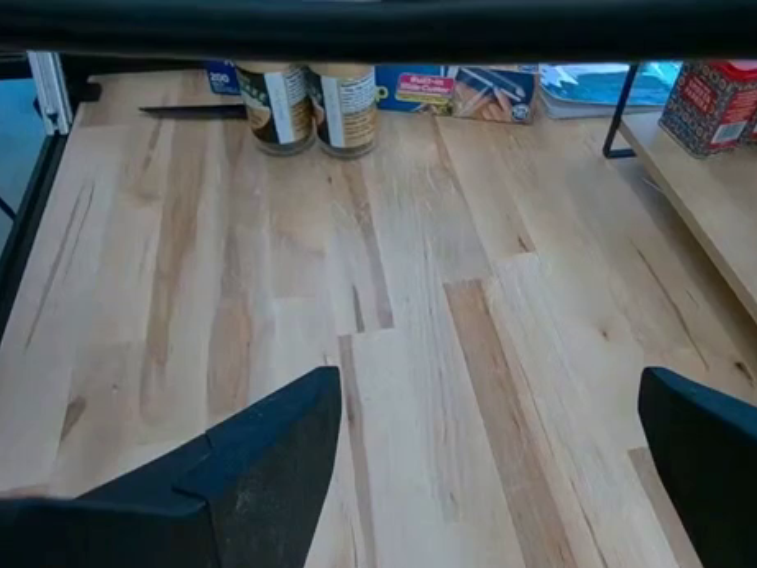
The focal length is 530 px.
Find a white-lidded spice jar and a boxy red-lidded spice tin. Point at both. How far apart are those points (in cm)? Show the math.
White-lidded spice jar: pixel (340, 81), depth ≈ 44.8 cm
Boxy red-lidded spice tin: pixel (720, 87), depth ≈ 43.2 cm
Difference across the image ≈ 31.4 cm
Depth difference = 44.8 - 43.2 = 1.6 cm
Total distance = √(difference across the image² + depth difference²) = √(31.4² + 1.6²) = 31.4 cm
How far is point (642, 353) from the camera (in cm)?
39.6
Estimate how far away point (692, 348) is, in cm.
40.1
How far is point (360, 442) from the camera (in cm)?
34.1
